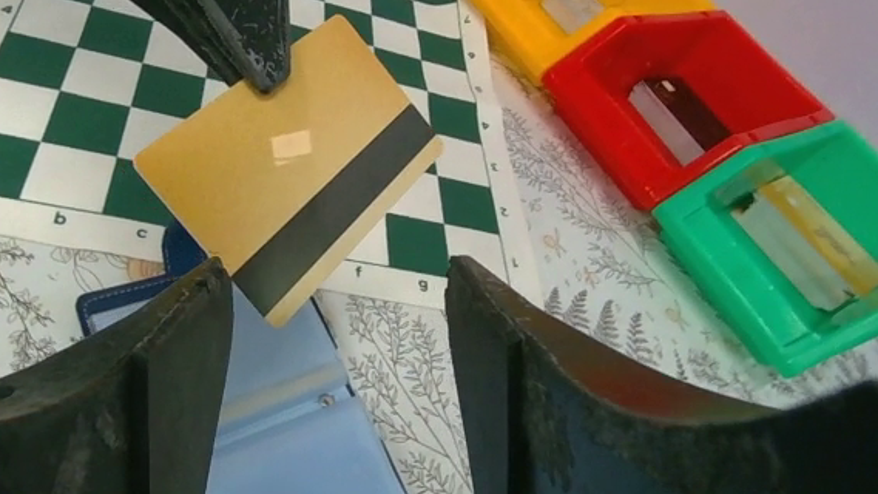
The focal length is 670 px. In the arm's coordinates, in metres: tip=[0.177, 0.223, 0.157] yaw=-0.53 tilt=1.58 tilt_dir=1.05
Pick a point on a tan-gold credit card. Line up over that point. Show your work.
Tan-gold credit card: at (287, 165)
Where the gripper would land: (212, 481)
Gap right in the image ≈ -0.010 m (as if seen from straight overhead; perspective puts the point's pixel right of the landing spot)
Gap up in the image ≈ 0.039 m
Image right, in the arm's axes = (cos(yaw), sin(yaw)) = (cos(-0.53), sin(-0.53)) = (0.863, -0.506)
Image up, in the arm's axes = (-sin(yaw), cos(yaw)) = (0.506, 0.863)
Move = gap right × image right + gap up × image up = -0.010 × (0.863, -0.506) + 0.039 × (0.506, 0.863) = (0.011, 0.039) m
Goal = tip + move = (0.177, 0.223) + (0.011, 0.039) = (0.188, 0.262) m
Length of the move = √(0.011² + 0.039²) = 0.041 m
Already lined up (within 0.02 m)? 0.041 ≥ 0.02, so no
